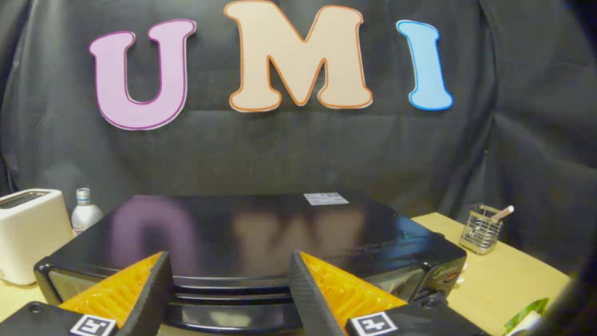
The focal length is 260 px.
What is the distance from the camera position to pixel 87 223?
0.999 ft

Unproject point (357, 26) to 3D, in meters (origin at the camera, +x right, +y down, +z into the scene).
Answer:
(0.181, -0.413, 0.582)

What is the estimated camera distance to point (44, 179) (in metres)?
0.477

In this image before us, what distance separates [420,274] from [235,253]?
13.7 centimetres

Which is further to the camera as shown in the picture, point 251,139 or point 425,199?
point 425,199

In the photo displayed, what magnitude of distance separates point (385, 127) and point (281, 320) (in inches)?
23.87

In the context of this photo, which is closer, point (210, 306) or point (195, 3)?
point (210, 306)

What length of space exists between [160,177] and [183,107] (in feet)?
0.663

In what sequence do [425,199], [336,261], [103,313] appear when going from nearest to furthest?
[103,313] < [336,261] < [425,199]

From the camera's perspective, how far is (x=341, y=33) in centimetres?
57.6

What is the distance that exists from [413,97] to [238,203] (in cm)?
58.7

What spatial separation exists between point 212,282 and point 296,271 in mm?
52

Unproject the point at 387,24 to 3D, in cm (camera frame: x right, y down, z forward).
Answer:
(28.0, -44.6, 60.2)

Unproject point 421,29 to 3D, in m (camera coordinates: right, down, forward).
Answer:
(0.409, -0.457, 0.624)

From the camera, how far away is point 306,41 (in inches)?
22.02

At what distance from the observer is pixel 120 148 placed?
52.9 cm

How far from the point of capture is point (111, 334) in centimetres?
4.9

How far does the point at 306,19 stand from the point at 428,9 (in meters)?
0.466

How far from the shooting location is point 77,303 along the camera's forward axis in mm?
62

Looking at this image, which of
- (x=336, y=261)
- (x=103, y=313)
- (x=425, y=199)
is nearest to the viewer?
(x=103, y=313)

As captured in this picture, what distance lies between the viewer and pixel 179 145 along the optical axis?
0.556 meters

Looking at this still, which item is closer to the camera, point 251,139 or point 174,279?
point 174,279

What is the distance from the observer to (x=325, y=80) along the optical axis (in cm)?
58.9
